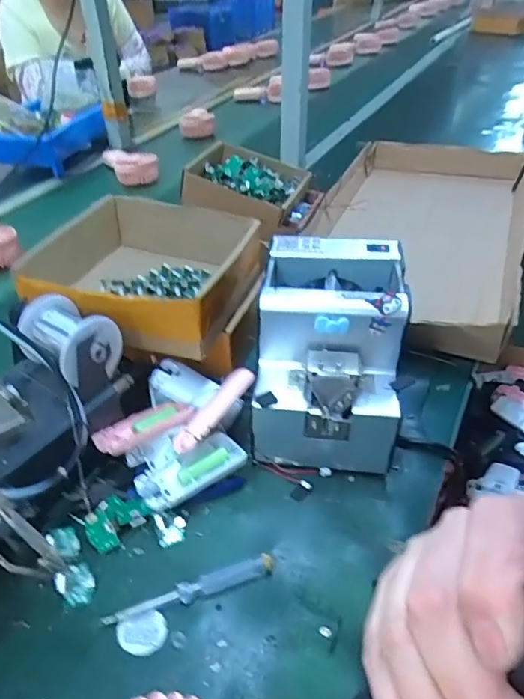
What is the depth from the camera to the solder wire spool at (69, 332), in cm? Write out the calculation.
Edges: (37, 297), (113, 377)
Real size parallel to the image plane ≈ 9.9 cm
Size in pixels = √((113 − 37)² + (377 − 297)²) = 110 px
Focal length ≈ 520 px
Distance from the camera = focal length × real size ÷ size in pixels = 520 × 9.9 ÷ 110 = 46.8 cm
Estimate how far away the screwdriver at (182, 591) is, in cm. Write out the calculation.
Edges: (102, 624), (274, 560)
Real size parallel to the image plane ≈ 14.1 cm
Size in pixels = √((274 − 102)² + (624 − 560)²) = 184 px
Distance from the camera = focal length × real size ÷ size in pixels = 520 × 14.1 ÷ 184 = 39.8 cm
